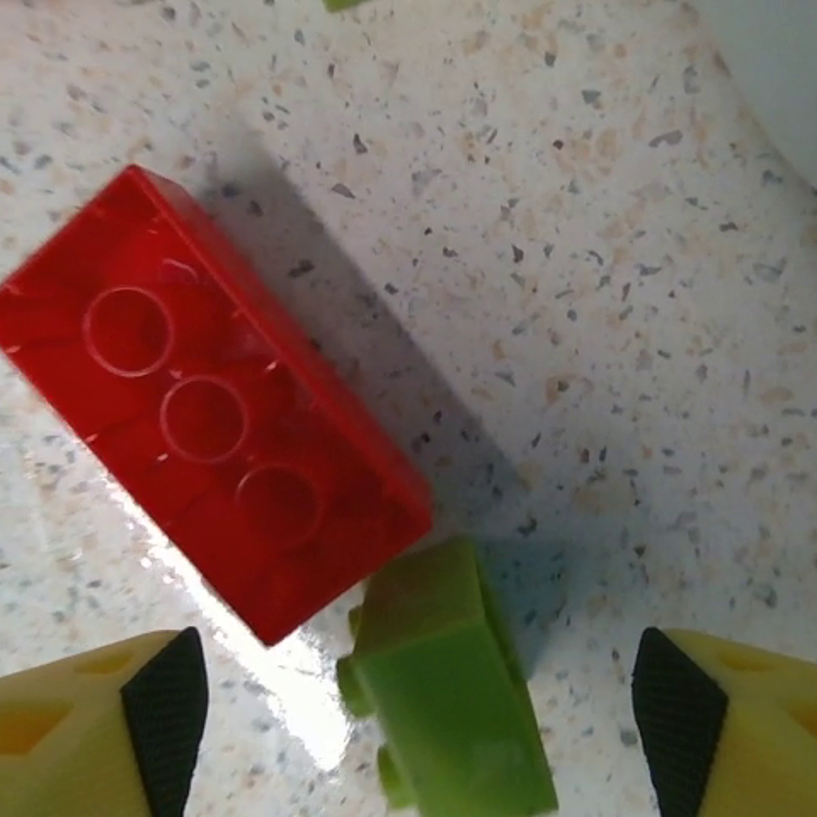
Cropping in from just one edge, from which edge, bottom or top, would the green lego at pixel <434, 668> survive longer than the red lego at pixel <137, 319>? Answer: Top.
If the photo were rotated 90 degrees clockwise, which would be further right: the green lego at pixel <434, 668> or the red lego at pixel <137, 319>? Answer: The red lego.
Measuring horizontal pixel position from the image's left edge, is the red lego at pixel <137, 319> nearer to that edge than the green lego at pixel <434, 668>? Answer: Yes.
Suppose a hand passes sideways just in front of the lens, blocking the green lego at pixel <434, 668> earlier than the red lego at pixel <137, 319>. From which side, left or right, did it enter? Answer: Right.
